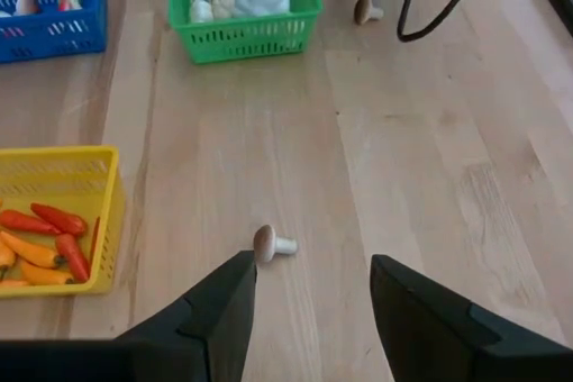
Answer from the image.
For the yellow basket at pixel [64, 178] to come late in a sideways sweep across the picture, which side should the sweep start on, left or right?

right

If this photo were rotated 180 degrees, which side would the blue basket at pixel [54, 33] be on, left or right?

right

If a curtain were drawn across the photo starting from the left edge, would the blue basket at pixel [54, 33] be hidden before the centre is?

yes

